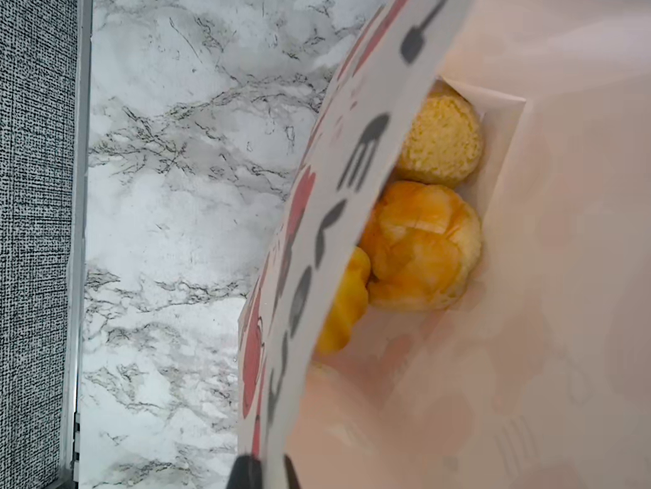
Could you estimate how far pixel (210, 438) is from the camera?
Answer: Pixel (210, 438) sits about 14.1 inches away.
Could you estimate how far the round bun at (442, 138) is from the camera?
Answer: The round bun at (442, 138) sits about 8.4 inches away.
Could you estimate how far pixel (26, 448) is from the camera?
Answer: Pixel (26, 448) sits about 15.4 inches away.
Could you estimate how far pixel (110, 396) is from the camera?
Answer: Pixel (110, 396) sits about 14.5 inches away.
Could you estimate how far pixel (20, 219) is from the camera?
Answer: Pixel (20, 219) sits about 14.5 inches away.
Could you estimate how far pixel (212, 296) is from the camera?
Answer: Pixel (212, 296) sits about 13.9 inches away.
